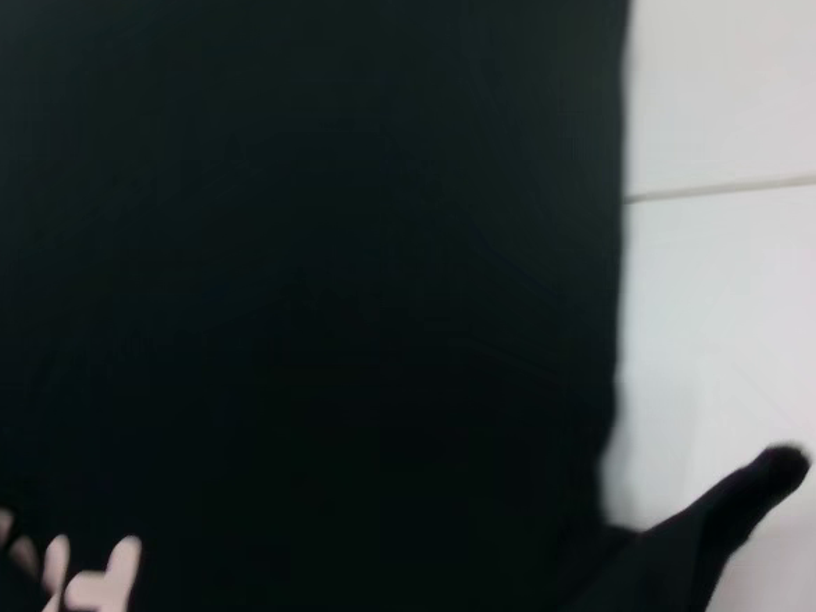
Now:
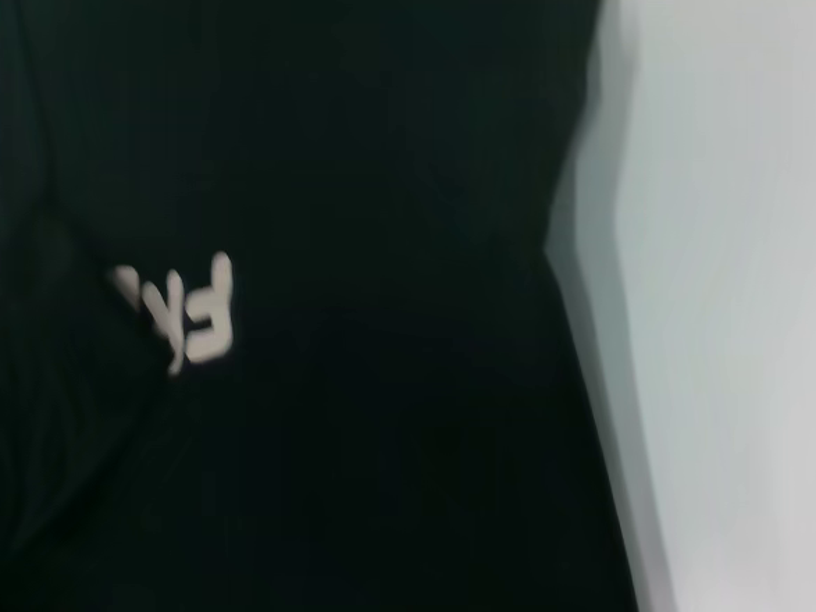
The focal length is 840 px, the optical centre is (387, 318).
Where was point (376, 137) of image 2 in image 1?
[353, 477]
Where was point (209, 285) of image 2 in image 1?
[104, 571]
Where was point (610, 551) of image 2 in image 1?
out of view
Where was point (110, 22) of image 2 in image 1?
[63, 229]
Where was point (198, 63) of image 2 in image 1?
[159, 314]
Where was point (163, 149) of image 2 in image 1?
[90, 389]
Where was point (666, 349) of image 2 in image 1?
out of view
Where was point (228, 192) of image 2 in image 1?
[160, 469]
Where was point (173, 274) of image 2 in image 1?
[61, 540]
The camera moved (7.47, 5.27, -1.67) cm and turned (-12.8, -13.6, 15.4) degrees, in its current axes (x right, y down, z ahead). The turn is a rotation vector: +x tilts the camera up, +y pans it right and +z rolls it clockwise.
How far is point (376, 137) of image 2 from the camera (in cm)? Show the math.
Same point in image 1: (353, 477)
Lens distortion: small
With the camera's turn undone = (353, 477) rotated by (12.8, 13.6, -15.4) degrees = (571, 267)
Parallax in x = 571 - 376 = 195 px
Pixels from centre = 571 - 387 = 184 px
Depth = (focal length * move right - pixels from centre * move ahead) / parallax = (840 * 7.47 - 184 * (-1.67)) / 195 = (6274.8 - (-307.28)) / 195 = 6582.08 / 195 = 33.8 cm
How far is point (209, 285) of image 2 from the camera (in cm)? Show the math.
Same point in image 1: (104, 571)
Lens distortion: small
With the camera's turn undone = (104, 571) rotated by (12.8, 13.6, -15.4) degrees = (365, 406)
Parallax in x = 365 - 209 = 156 px
Pixels from centre = 365 - 387 = -22 px
Depth = (focal length * move right - pixels from centre * move ahead) / parallax = (840 * 7.47 - (-22) * (-1.67)) / 156 = (6274.8 - 36.74) / 156 = 6238.06 / 156 = 40.0 cm
